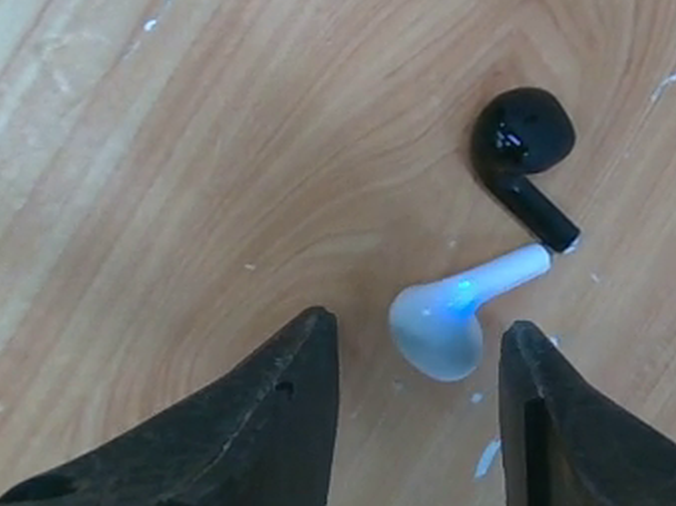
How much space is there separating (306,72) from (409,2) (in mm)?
21

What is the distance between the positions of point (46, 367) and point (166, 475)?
0.251 feet

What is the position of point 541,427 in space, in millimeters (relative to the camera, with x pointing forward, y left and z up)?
(96, -23, -20)

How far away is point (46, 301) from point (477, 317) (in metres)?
0.075

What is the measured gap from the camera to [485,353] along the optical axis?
6.33 inches

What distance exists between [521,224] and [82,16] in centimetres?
8.1

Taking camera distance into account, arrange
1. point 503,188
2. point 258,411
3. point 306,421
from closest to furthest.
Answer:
point 258,411, point 306,421, point 503,188

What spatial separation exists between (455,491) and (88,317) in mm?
76

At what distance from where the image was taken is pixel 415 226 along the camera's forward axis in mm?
153

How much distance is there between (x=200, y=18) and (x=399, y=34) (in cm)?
3.3

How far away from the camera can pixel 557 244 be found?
0.504 ft

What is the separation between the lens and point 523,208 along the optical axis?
151 mm

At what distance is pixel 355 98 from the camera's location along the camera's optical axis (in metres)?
0.147

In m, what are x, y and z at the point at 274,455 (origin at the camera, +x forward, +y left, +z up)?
(0.105, 0.007, -0.024)

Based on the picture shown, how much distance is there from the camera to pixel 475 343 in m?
0.159

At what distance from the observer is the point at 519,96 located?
0.141m

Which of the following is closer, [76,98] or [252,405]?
[252,405]

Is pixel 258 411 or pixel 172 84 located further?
pixel 172 84

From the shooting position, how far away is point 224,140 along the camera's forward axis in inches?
5.77

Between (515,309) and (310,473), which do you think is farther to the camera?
(515,309)

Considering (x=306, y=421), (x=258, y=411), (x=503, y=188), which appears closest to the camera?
(x=258, y=411)

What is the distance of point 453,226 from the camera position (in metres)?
0.154

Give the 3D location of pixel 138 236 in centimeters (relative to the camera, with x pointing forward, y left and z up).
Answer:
(15.0, 3.3, 0.3)
